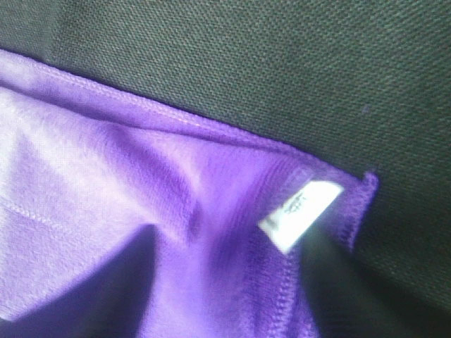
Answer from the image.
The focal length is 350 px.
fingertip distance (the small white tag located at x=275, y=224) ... 2 centimetres
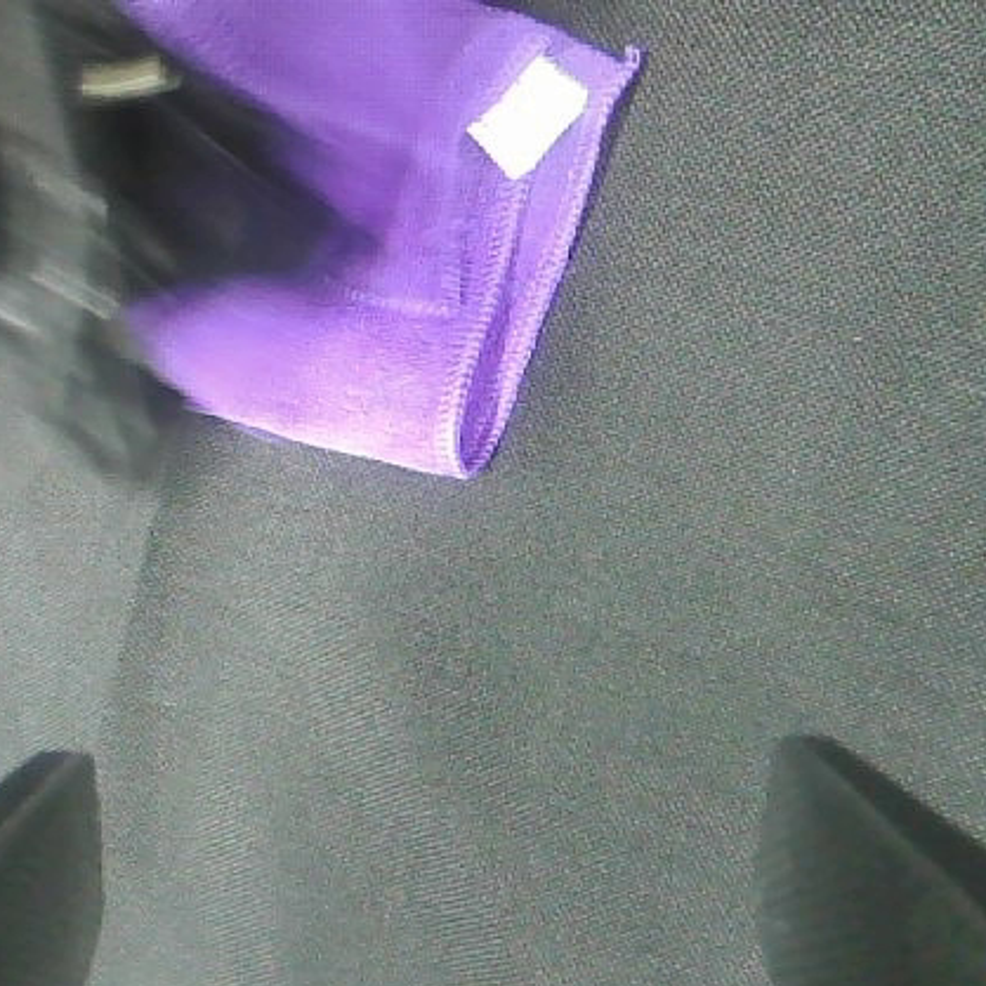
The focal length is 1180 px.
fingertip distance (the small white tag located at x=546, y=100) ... 23 centimetres
